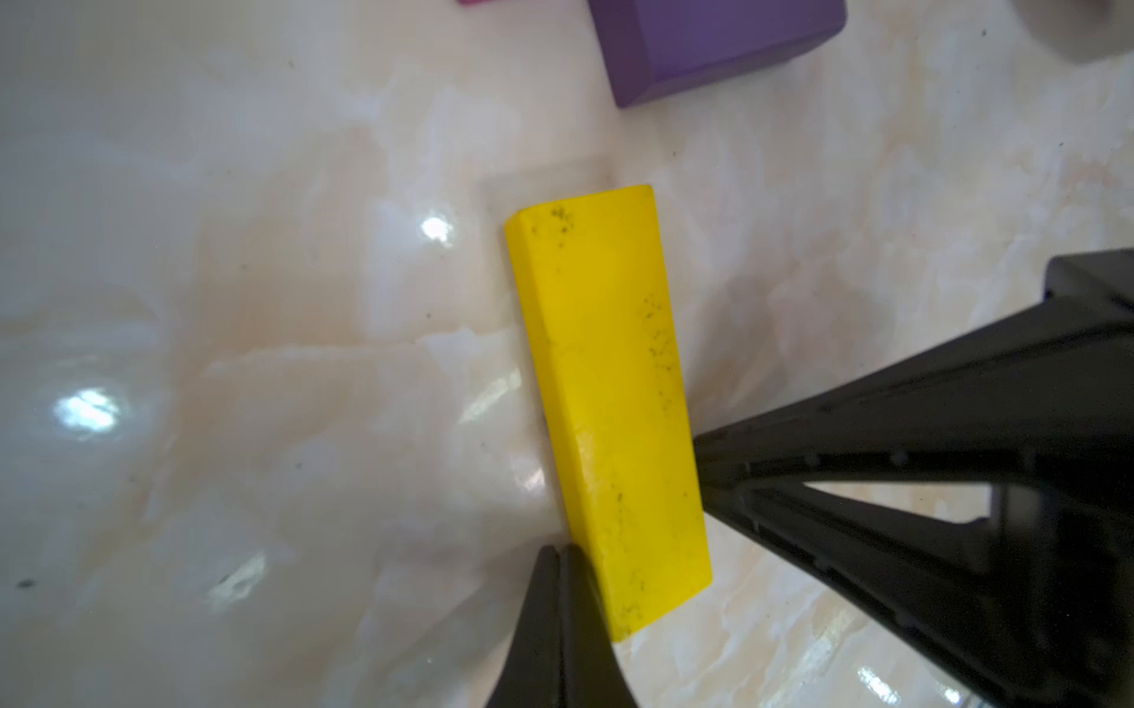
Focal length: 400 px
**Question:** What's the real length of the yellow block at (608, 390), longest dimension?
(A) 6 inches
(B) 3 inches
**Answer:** (B)

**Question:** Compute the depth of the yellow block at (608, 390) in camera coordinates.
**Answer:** 3 inches.

